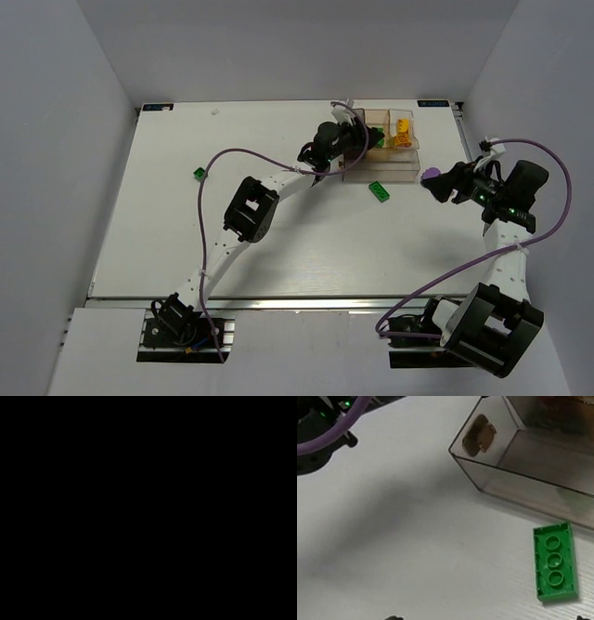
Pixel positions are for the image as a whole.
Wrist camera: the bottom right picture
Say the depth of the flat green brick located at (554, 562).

Around 0.360 m

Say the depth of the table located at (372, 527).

Around 0.484 m

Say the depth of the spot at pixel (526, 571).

Around 0.375 m

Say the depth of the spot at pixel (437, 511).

Around 0.454 m

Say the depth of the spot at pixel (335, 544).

Around 0.496 m

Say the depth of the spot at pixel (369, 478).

Around 0.522 m

